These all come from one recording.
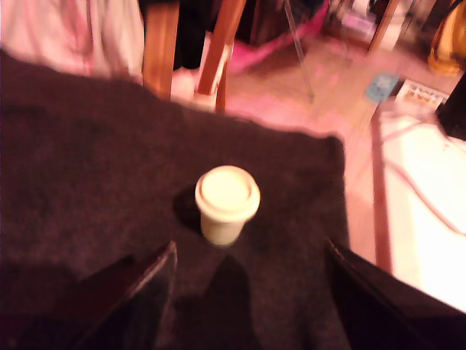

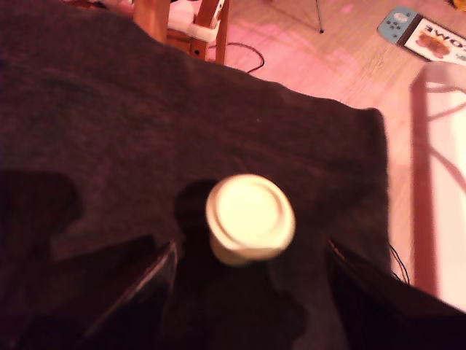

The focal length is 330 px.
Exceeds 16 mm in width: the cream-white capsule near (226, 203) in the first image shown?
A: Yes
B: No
A
